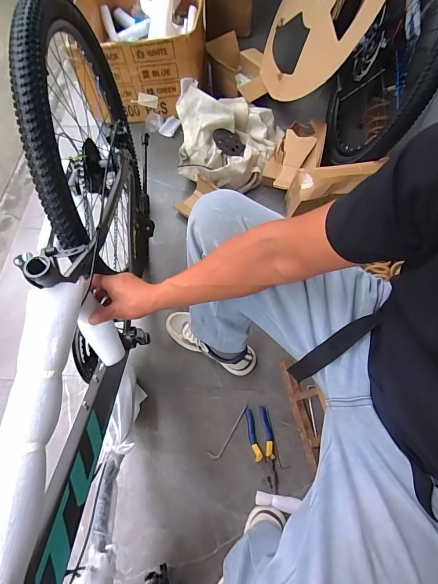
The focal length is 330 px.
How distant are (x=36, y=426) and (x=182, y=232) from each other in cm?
82.3

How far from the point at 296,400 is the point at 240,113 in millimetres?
964

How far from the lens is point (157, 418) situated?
86.7 cm

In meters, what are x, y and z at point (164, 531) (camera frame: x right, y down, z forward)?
(-0.127, 0.557, 0.760)

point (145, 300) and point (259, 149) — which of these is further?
point (259, 149)

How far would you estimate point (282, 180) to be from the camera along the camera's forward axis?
3.422 feet

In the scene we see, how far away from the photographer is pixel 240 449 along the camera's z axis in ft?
2.696

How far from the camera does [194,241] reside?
0.561 meters

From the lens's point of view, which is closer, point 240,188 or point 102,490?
point 102,490

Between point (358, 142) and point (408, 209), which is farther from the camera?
point (358, 142)

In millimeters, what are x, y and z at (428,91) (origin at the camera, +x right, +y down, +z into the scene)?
(456, -438, 714)

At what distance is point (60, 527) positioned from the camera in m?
0.402

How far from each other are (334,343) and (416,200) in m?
0.270

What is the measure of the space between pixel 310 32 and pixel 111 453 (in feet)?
4.336

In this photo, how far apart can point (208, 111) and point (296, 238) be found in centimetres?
90.0

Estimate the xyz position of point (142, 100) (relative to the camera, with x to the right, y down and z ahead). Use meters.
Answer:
(-0.288, -0.720, 1.229)

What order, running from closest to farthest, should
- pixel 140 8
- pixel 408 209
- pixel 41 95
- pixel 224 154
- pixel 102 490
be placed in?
pixel 408 209
pixel 41 95
pixel 102 490
pixel 224 154
pixel 140 8

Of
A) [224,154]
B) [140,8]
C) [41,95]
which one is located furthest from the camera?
[140,8]

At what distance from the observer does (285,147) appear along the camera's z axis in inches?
42.72

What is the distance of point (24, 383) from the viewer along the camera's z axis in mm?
417

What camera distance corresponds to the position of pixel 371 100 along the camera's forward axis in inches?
41.84

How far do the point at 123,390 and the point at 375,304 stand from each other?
59.1 centimetres

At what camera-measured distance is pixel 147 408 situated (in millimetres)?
878
